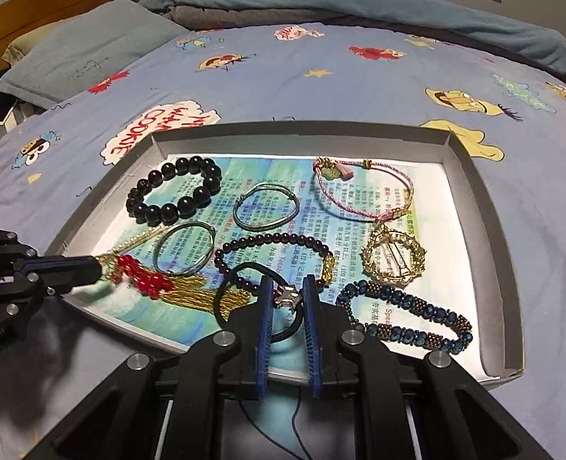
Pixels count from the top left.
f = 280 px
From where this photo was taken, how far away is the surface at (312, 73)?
0.410 meters.
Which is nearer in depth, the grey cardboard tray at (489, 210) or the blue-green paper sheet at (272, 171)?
The grey cardboard tray.
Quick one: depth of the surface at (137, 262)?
0.177 meters.
